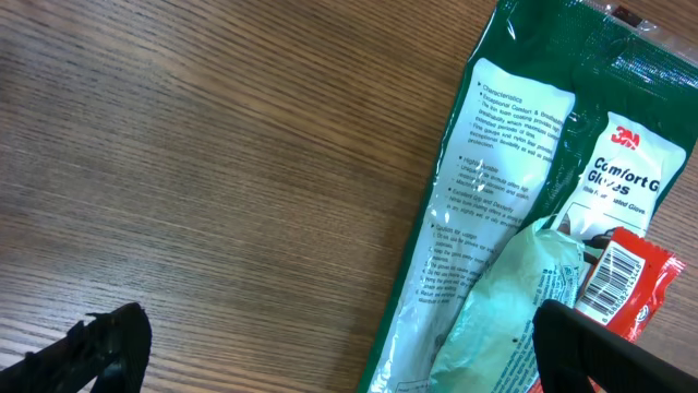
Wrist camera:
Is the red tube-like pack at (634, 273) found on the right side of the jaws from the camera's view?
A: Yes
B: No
A
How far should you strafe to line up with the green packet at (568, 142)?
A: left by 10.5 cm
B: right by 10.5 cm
B
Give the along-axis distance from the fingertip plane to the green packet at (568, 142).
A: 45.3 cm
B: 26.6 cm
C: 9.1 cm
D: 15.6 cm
C
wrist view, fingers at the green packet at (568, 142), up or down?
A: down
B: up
B
